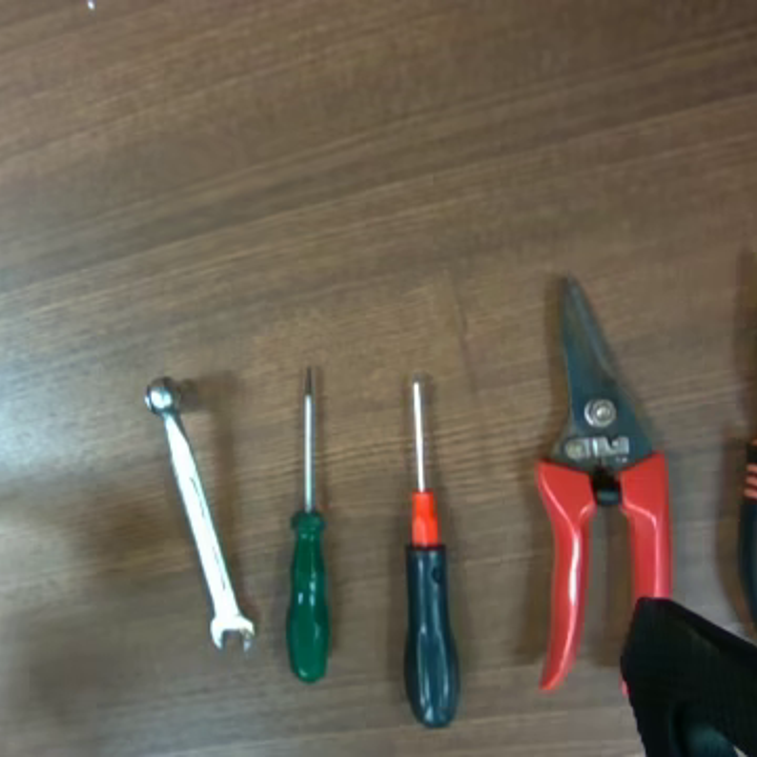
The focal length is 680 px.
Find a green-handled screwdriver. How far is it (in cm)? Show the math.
Location: (310, 619)
Opposite edges: (309, 369), (309, 682)
Apparent size = 682 - 369 = 313 px
Actual size ≈ 13.8 cm
Distance from the camera = focal length × actual size / apparent size = 680 × 13.8 / 313 = 30.0 cm
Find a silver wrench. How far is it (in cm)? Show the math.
Location: (165, 396)
Opposite edges: (154, 382), (232, 631)
Apparent size = √((232 - 154)² + (631 - 382)²) = 261 px
Actual size ≈ 12.0 cm
Distance from the camera = focal length × actual size / apparent size = 680 × 12.0 / 261 = 31.3 cm
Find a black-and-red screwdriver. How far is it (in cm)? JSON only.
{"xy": [432, 650], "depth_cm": 28.4}
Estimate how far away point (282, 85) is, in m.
0.323
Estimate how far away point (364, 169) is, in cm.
31.6
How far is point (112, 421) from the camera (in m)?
0.330
